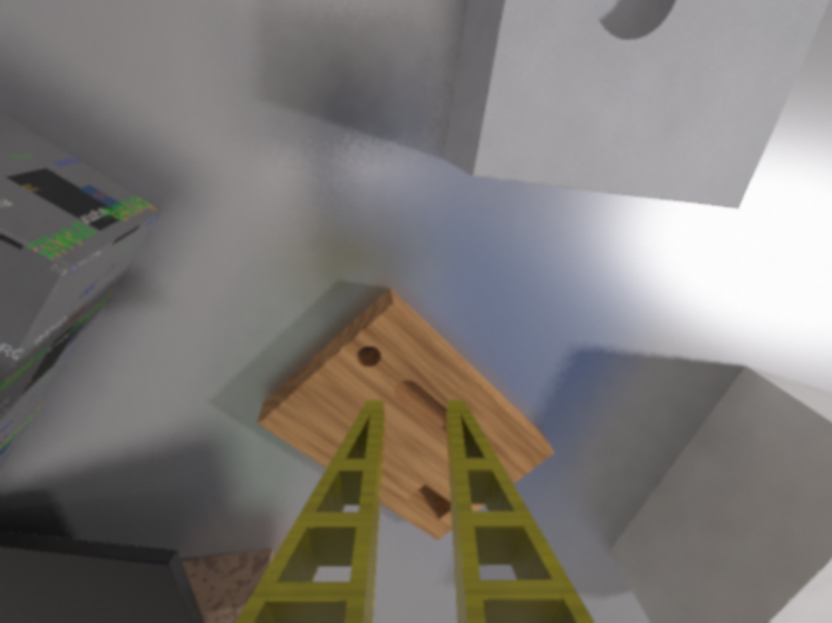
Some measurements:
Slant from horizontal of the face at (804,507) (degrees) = 90
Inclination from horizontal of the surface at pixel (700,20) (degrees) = 0
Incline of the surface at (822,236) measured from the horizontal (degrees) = 0
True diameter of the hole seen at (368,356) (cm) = 1.0
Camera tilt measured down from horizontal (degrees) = 63
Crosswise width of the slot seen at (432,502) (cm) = 1.2
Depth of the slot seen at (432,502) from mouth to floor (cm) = 1.2
